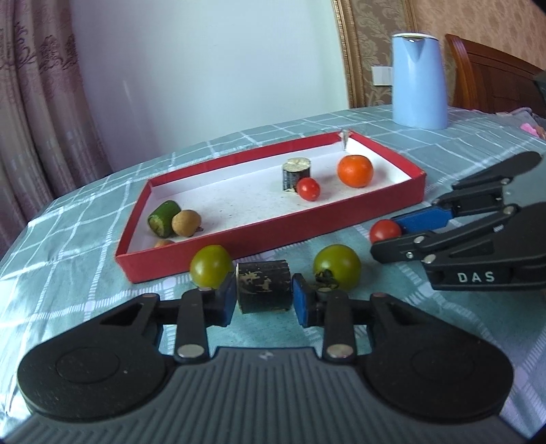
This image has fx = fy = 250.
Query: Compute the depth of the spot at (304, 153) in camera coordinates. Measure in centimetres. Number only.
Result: 38.1
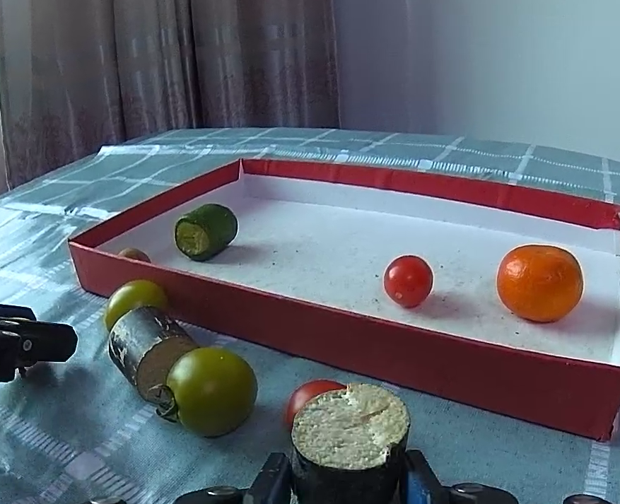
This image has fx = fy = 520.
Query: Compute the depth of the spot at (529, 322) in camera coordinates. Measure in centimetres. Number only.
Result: 25.2
